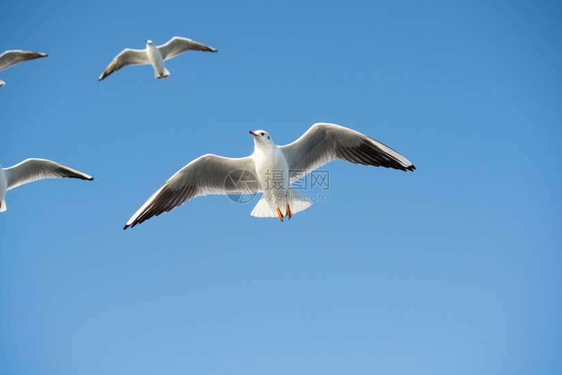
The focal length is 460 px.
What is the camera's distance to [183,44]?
11.4m

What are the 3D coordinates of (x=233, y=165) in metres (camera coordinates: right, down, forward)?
(-0.68, -0.32, 6.60)

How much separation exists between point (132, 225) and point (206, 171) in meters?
1.31

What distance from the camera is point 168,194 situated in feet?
21.9

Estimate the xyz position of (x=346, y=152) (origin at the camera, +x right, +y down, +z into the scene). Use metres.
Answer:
(0.96, -0.52, 6.77)

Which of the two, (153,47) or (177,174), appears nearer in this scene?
(177,174)

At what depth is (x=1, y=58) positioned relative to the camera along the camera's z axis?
462 inches

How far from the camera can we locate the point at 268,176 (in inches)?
250

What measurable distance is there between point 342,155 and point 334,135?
0.36m

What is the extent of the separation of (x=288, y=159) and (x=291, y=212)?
0.78 m

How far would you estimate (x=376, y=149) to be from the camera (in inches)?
260

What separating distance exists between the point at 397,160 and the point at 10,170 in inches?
290

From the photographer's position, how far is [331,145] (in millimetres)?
6751

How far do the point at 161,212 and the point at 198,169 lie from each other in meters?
0.83

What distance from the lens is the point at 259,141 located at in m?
6.28

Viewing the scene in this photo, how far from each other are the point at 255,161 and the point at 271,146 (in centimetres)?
31

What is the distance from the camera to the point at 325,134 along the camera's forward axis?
6.60 meters

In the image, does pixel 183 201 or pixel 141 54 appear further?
pixel 141 54

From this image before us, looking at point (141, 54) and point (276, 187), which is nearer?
point (276, 187)

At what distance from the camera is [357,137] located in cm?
658

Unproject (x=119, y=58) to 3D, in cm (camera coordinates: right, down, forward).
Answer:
(-412, -329, 1170)
